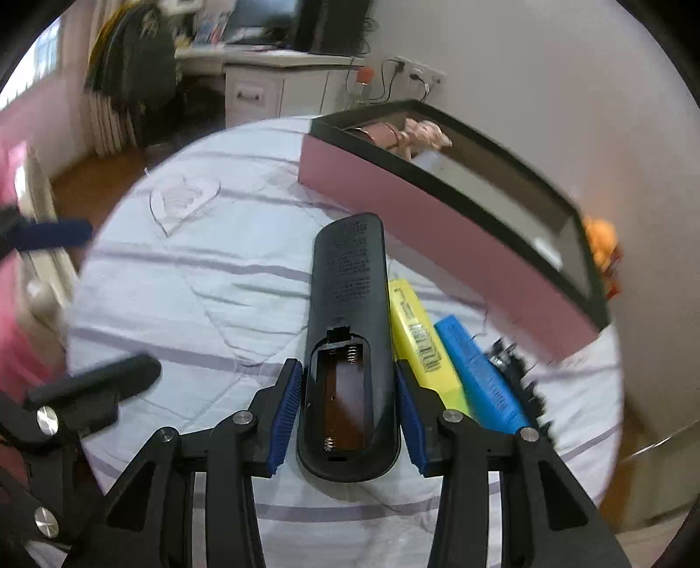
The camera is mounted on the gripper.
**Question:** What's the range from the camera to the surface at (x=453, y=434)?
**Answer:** 0.067 metres

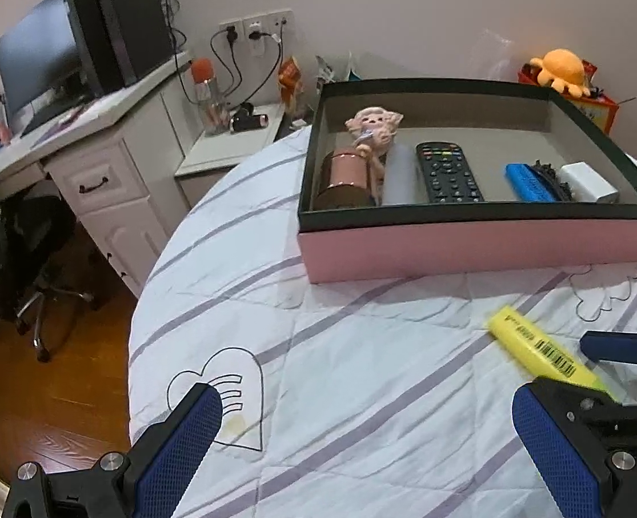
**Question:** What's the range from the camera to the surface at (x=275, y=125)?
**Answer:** 1.062 metres

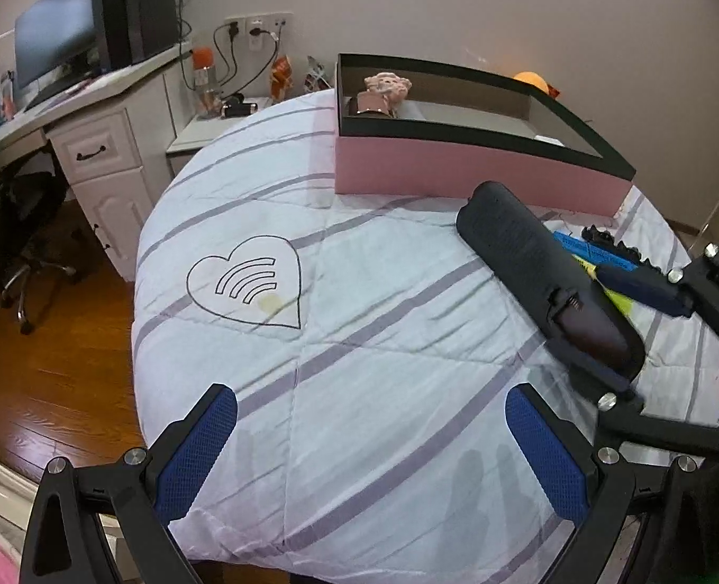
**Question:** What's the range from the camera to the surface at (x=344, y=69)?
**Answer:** 0.336 metres

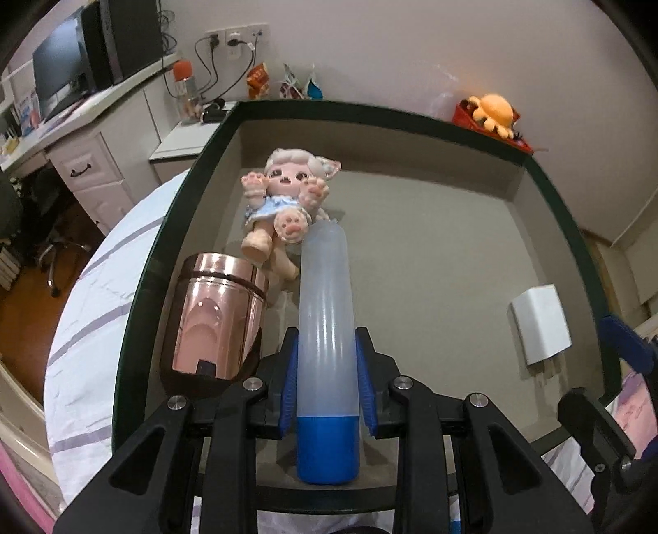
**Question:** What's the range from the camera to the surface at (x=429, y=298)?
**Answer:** 0.147 metres

